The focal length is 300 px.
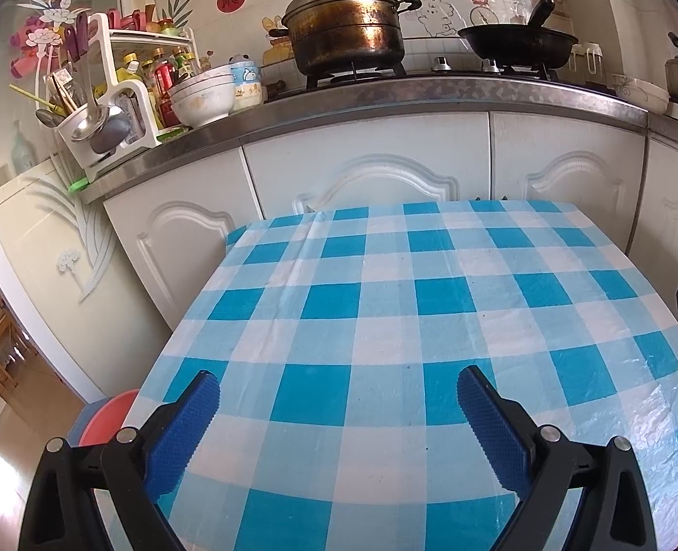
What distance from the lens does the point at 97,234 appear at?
568 mm

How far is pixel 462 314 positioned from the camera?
0.25 m

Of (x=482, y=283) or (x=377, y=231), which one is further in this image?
(x=377, y=231)

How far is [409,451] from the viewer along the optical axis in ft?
0.53

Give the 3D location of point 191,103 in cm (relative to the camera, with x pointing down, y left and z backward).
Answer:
(-30.0, 25.3, -40.5)

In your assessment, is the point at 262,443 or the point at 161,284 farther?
the point at 161,284

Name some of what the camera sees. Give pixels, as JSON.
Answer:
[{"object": "tablecloth", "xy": [670, 398]}]

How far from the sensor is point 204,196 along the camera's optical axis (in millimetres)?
502

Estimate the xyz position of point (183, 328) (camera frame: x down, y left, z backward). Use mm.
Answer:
(59, 178, -302)

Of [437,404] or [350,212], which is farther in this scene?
[350,212]

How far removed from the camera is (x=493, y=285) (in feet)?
0.91

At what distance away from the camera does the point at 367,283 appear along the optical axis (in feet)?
1.03

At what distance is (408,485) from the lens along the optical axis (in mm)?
142

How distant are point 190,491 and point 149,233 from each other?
0.57 m

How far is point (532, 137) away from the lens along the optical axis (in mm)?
381

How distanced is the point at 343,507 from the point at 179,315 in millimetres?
702

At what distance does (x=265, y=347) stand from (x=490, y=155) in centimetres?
43.9

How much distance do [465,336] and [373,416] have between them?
10.5 cm
